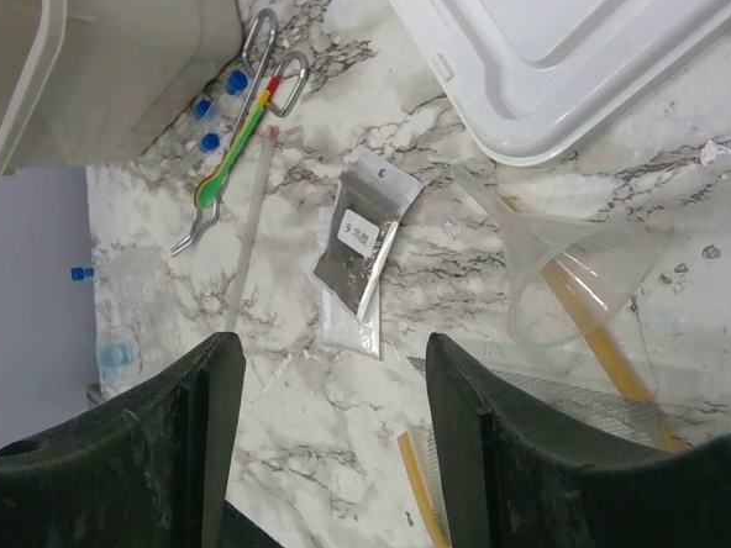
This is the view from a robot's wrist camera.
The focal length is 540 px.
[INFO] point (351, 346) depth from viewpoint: 0.353 m
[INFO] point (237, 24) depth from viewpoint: 0.405 m
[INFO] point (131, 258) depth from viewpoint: 0.621 m
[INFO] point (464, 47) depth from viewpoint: 0.253 m
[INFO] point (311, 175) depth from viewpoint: 0.369 m
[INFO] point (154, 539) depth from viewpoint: 0.082 m
